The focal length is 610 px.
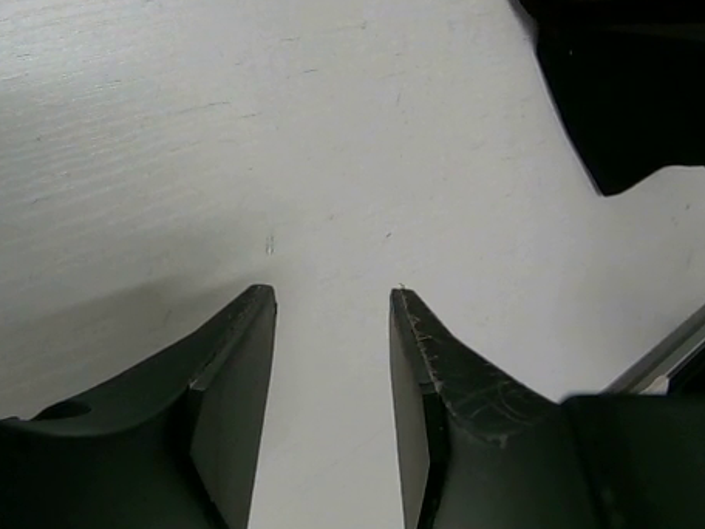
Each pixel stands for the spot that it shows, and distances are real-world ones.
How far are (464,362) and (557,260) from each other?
0.793 ft

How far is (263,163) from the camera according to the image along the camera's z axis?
0.620 feet

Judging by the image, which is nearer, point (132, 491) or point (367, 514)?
point (132, 491)

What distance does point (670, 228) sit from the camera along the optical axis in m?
0.40

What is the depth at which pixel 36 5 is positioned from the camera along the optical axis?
13.7 cm

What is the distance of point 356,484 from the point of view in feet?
0.91

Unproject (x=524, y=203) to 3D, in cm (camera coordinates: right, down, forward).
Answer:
(8.1, -2.9, 28.5)

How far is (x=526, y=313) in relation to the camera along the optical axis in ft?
1.05

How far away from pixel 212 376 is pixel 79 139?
0.300 ft

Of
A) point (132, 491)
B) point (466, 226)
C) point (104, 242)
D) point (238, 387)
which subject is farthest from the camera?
point (466, 226)

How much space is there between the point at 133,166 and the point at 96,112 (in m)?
0.02

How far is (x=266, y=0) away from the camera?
0.17 meters

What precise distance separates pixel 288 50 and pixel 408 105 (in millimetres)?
56

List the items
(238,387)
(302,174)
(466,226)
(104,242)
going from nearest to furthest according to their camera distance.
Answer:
(238,387), (104,242), (302,174), (466,226)

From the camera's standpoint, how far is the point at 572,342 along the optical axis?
364 millimetres

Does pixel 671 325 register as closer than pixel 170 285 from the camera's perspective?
No

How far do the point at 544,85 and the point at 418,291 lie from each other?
10.8 centimetres

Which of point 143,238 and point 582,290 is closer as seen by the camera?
point 143,238

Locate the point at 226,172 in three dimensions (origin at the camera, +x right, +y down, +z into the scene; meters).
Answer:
(-0.038, -0.028, 0.182)

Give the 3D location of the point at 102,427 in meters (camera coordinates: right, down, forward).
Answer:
(-0.027, 0.017, 0.065)

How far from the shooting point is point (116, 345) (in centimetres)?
17.9

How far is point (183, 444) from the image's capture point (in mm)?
78
